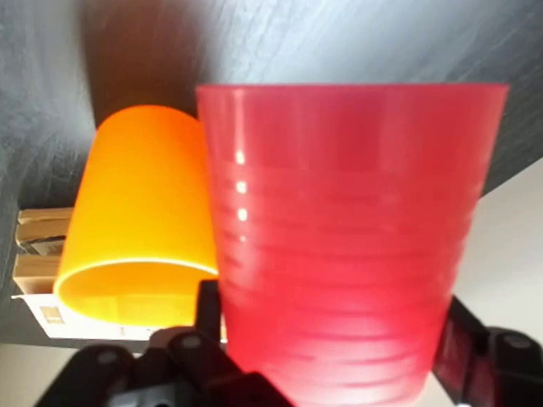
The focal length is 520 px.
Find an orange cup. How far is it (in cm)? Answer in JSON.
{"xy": [138, 252], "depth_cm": 18.7}
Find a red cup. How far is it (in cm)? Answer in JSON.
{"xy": [348, 164], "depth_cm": 10.6}
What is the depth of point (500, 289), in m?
0.48
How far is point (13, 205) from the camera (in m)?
0.31
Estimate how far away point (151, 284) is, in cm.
27.3
